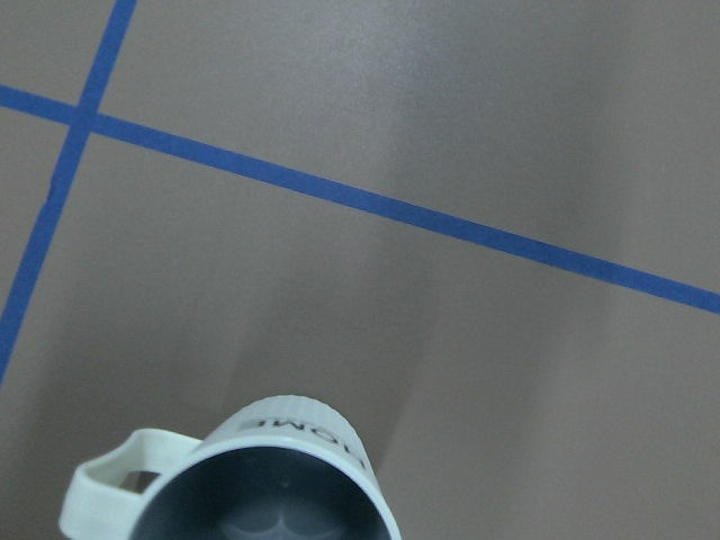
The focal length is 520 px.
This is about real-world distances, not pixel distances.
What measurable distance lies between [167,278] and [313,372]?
83 mm

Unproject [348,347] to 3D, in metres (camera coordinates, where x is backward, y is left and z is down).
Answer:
(-0.249, 0.006, 0.038)

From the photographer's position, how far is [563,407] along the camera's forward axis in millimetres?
253

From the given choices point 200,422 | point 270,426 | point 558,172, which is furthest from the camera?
point 558,172

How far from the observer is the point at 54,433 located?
23.8 centimetres

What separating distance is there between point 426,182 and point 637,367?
138mm

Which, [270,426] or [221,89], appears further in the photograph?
[221,89]

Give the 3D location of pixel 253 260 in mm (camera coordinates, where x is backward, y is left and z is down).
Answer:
(-250, 52, -4)

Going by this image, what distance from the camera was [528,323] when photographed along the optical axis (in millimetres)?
255

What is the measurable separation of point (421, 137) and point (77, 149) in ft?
0.547

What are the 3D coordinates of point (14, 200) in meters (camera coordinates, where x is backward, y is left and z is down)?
(-0.245, 0.164, -0.032)

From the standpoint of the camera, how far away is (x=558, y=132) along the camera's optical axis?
10.39 inches

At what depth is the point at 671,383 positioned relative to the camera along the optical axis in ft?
0.842

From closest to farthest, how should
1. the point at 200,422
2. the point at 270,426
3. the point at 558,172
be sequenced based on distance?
the point at 270,426 → the point at 200,422 → the point at 558,172

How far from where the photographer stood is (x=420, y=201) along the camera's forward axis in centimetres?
25.7

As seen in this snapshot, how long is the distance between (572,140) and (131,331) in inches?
9.28

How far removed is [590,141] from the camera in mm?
265

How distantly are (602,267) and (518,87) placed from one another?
3.95 inches

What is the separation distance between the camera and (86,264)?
24.5 cm

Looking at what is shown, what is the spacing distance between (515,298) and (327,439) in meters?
0.118

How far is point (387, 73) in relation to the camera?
0.857 ft

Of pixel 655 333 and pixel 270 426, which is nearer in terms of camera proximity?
pixel 270 426

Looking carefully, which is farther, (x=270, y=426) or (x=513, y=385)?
(x=513, y=385)
